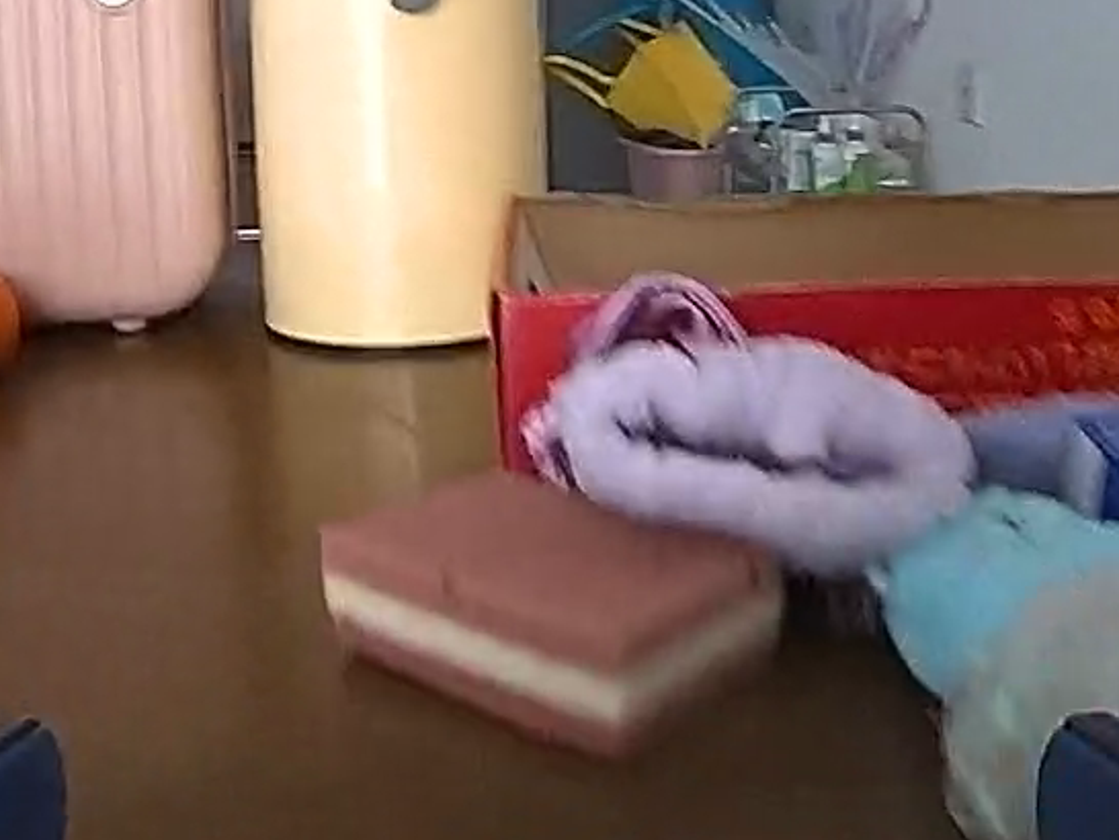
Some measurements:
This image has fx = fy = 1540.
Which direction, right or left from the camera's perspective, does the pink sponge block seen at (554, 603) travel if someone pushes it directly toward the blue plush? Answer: right
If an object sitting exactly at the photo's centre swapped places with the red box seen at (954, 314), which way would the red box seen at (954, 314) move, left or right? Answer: left
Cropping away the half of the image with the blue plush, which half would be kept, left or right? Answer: left
